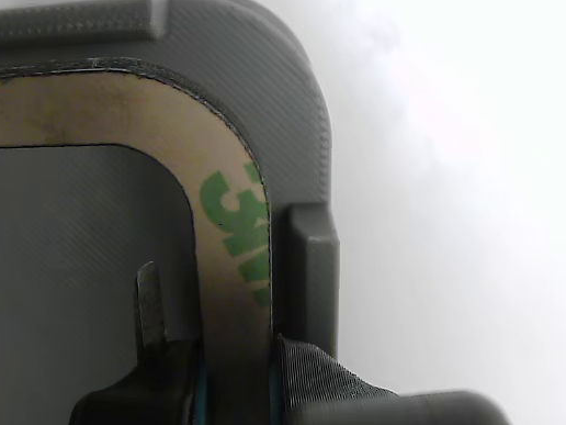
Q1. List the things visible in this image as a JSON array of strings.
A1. ["gray plastic part with a rounded corner", "tan strip with green printing", "dark gripper fingers", "white surface"]

Q2. Camera-to-spot at pixel (502, 103) range, in centimetres? Answer in a sentence.
A2. The distance from the camera to the spot at pixel (502, 103) is 20.6 cm.

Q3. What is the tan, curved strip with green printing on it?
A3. It looks like a strip of adhesive with its 3M-printed backing paper still on.

Q4. For this image, determine the depth of the spot located at (291, 102). Use centimetres. Answer in a sentence.
A4. From the viewpoint of this photo, the spot located at (291, 102) is 15.2 cm away.

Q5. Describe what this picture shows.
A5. A close-up of a gray plastic part with a rounded corner and a tan 3M-marked adhesive strip, on a bright white surface, with dark gripper fingers at the bottom edge.

Q6. How far off is the spot at pixel (380, 115) from whoever took this picture, in centimetres? Answer in a sentence.
A6. The estimated depth of the spot at pixel (380, 115) from the camera is 20.7 cm.

